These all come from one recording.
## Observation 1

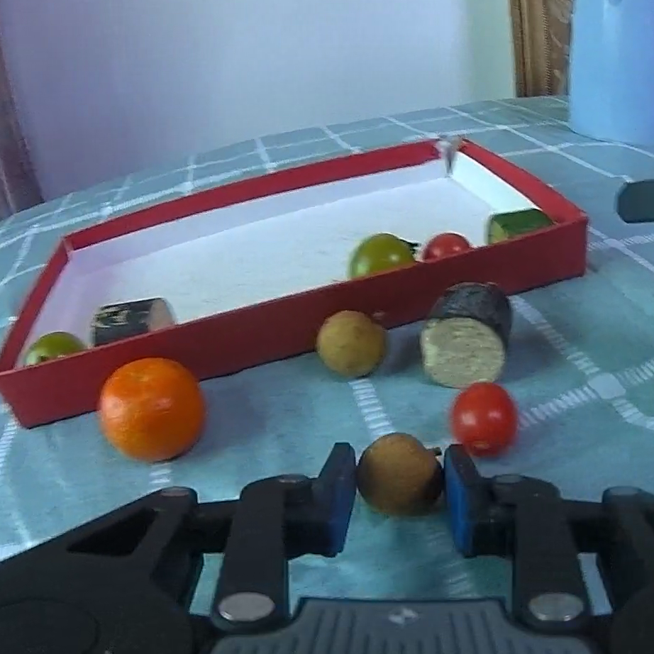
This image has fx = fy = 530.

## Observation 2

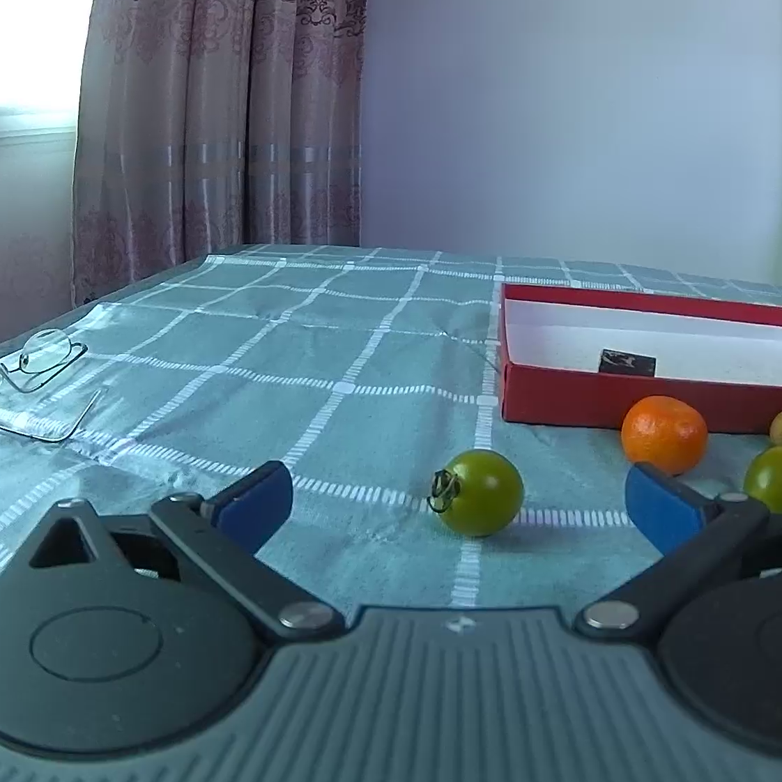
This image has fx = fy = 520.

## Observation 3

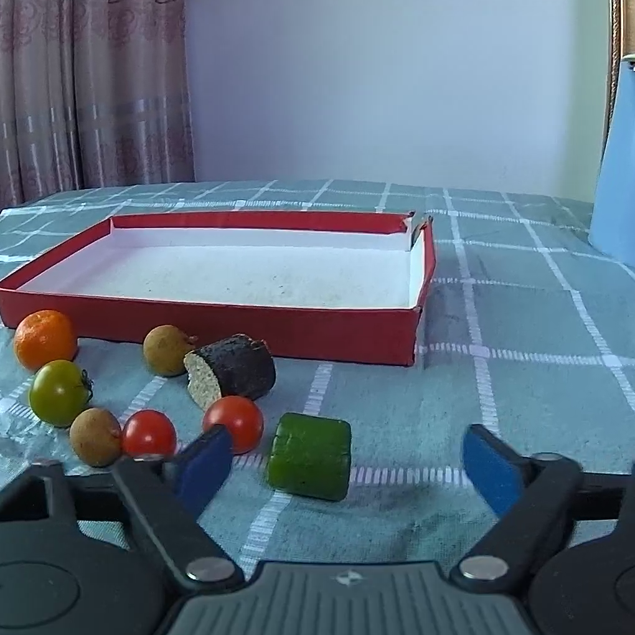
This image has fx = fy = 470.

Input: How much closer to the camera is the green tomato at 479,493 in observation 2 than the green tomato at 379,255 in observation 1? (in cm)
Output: 7.4 centimetres.
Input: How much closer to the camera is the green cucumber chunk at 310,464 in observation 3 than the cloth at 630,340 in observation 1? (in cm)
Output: 6.1 centimetres.
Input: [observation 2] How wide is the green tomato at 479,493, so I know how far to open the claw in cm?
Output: 3.4 centimetres.
